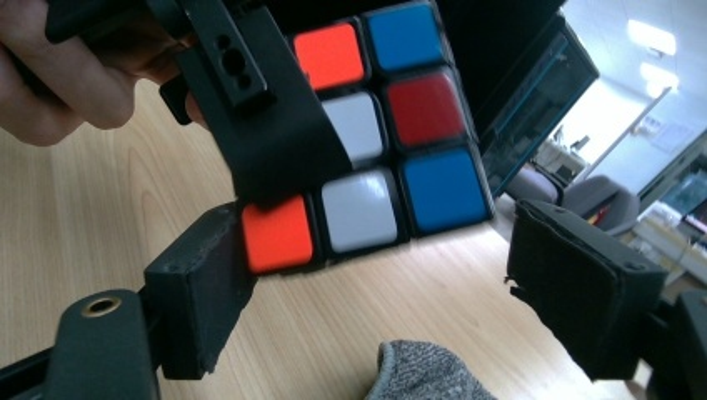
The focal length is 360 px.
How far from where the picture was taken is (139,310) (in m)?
0.067

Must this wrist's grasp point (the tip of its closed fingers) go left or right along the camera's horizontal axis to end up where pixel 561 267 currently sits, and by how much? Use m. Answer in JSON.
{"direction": "right", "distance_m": 0.042}

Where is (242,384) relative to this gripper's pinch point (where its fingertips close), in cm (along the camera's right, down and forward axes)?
(-5.9, 7.7, 5.1)

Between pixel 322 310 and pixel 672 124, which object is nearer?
pixel 322 310

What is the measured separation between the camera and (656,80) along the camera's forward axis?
3.487 m

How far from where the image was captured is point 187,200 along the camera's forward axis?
0.806 feet

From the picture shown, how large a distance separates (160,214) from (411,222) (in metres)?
0.203

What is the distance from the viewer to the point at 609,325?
75mm

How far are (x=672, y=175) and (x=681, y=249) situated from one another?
292.0cm

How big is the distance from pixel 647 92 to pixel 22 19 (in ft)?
15.343

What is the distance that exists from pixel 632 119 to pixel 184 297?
4622mm

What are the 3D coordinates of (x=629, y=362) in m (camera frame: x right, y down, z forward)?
(0.060, 0.035, 0.078)

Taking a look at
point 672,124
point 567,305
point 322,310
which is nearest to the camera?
point 567,305

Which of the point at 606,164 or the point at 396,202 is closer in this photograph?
the point at 396,202

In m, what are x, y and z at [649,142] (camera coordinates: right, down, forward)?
(2.918, -0.562, 3.532)

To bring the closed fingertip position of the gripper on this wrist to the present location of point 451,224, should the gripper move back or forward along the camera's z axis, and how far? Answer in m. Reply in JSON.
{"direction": "back", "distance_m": 0.046}

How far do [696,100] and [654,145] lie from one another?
1.577 ft

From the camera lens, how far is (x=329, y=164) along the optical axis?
64 mm

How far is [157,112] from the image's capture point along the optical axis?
0.320 metres

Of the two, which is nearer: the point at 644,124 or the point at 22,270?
the point at 22,270

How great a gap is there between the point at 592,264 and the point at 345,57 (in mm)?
68

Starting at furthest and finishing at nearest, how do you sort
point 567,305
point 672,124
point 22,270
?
point 672,124
point 22,270
point 567,305

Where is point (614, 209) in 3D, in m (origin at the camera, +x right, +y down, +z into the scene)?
(2.170, 0.079, 2.980)

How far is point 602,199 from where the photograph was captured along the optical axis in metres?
2.962

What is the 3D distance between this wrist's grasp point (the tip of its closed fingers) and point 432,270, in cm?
24.7

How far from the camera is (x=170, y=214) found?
0.227 meters

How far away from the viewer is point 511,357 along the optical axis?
29.1 cm
